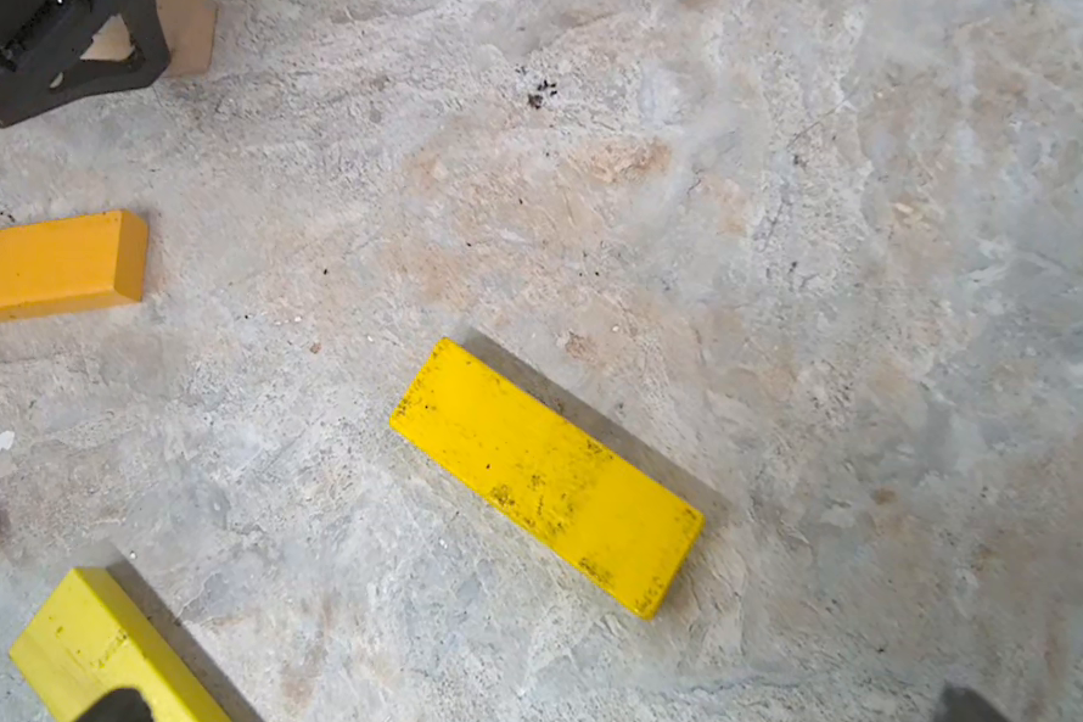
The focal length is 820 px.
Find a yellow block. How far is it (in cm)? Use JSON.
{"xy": [622, 530], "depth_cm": 22.1}
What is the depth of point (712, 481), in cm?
23.4
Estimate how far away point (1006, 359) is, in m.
0.227
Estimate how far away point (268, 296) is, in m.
0.286
